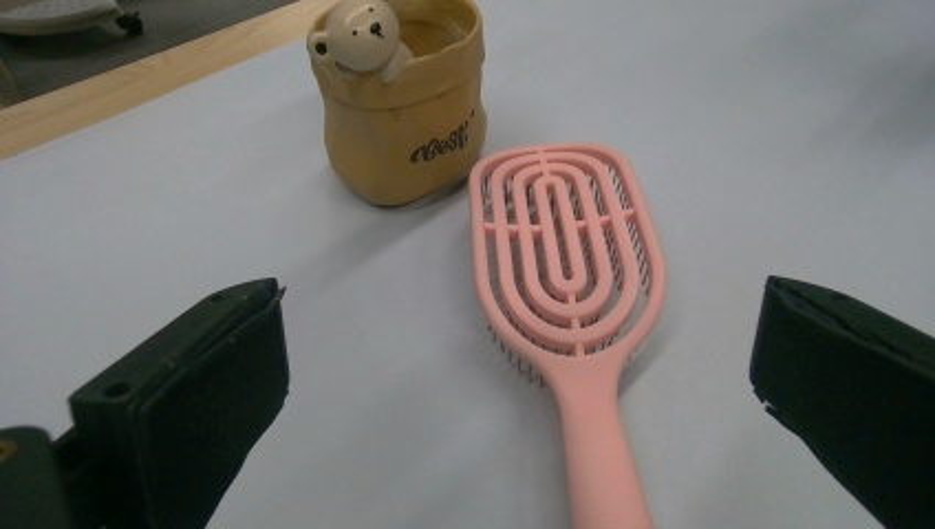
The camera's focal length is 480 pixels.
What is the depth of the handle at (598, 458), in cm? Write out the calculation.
Physical size ≈ 2.0 cm
Opposite edges: (567, 463), (629, 455)
Size in the image = √((629 − 567)² + (463 − 455)²) = 63 px
Distance = focal length × physical size / size in the image = 480 × 2.0 / 63 = 15.2 cm
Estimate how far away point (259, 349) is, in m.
0.076
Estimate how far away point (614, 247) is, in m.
0.194
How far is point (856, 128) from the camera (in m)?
0.280
